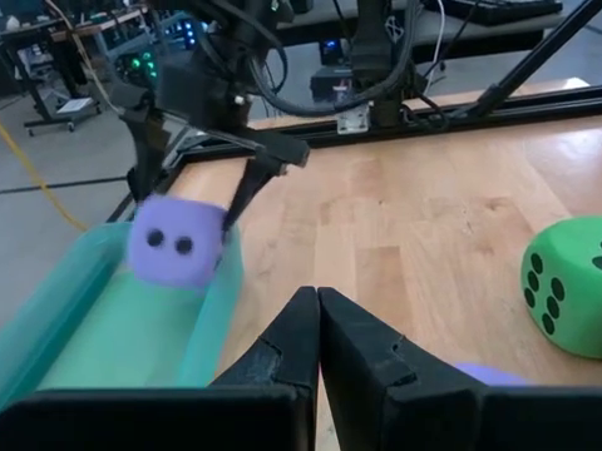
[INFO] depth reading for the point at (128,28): 455.2 cm
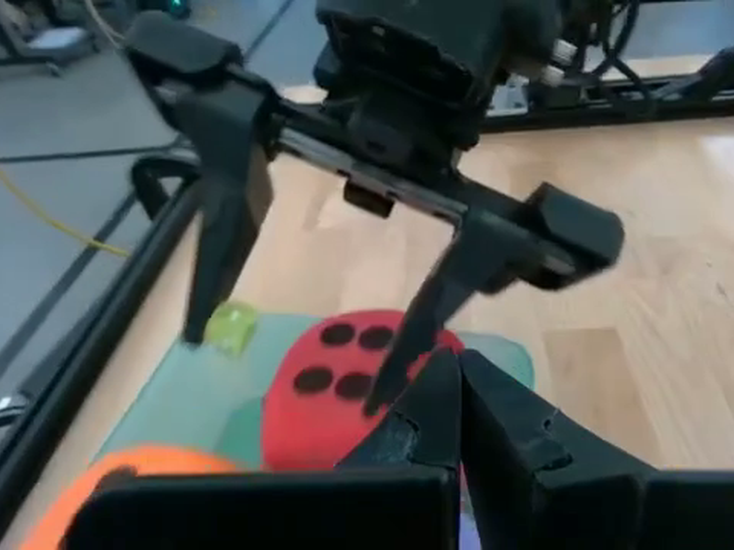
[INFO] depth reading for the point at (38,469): 29.6 cm
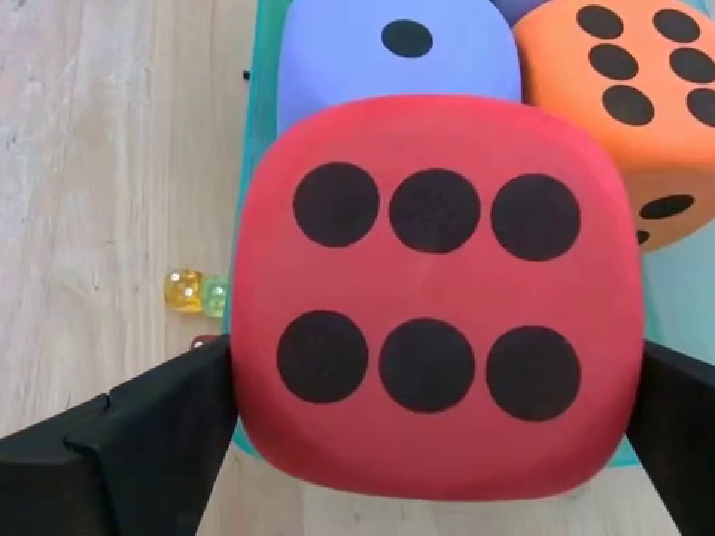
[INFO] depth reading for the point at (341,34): 15.0 cm
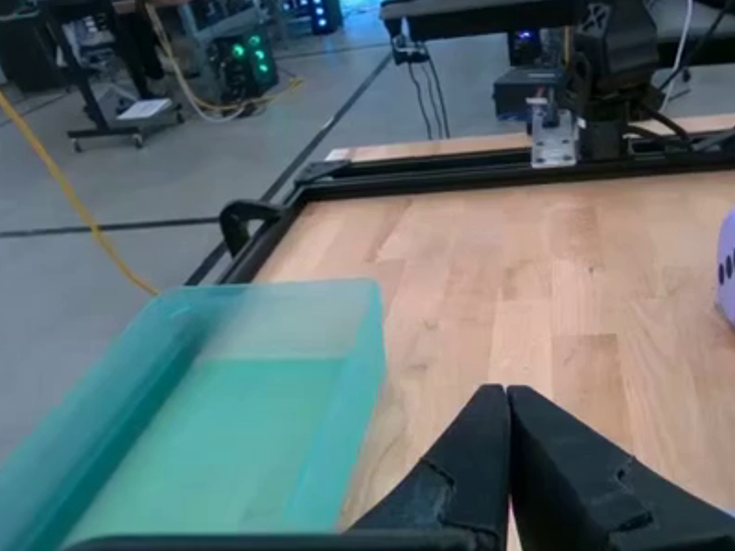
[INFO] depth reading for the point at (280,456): 40.0 cm
